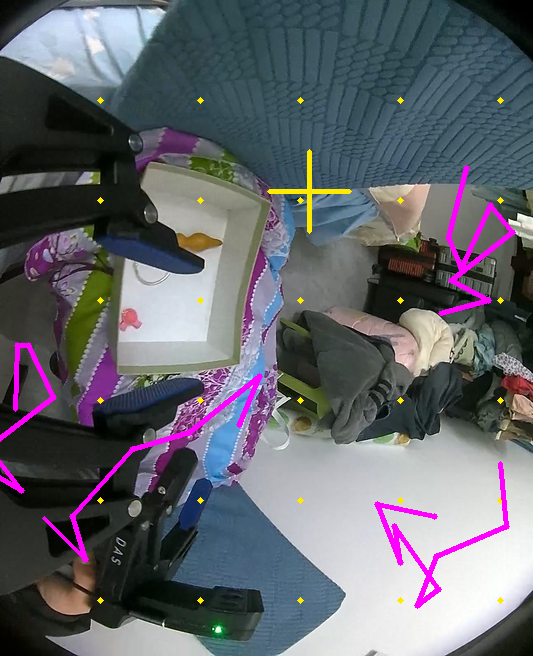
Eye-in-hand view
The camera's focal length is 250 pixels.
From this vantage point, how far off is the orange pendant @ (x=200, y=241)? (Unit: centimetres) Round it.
About 37 centimetres from the camera.

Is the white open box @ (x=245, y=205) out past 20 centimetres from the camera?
Yes.

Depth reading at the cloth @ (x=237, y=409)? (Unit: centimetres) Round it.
About 52 centimetres.

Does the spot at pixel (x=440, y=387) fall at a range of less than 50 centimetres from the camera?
No.

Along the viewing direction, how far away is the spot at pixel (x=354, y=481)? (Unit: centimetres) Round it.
74 centimetres or so.

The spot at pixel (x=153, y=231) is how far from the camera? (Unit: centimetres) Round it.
I'd estimate 8 centimetres.

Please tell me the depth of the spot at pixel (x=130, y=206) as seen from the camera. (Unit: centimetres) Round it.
The camera is 7 centimetres from the spot at pixel (x=130, y=206).

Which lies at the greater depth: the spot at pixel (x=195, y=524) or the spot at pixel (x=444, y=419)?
That would be the spot at pixel (x=444, y=419).

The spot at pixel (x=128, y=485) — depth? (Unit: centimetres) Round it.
It's 7 centimetres away.

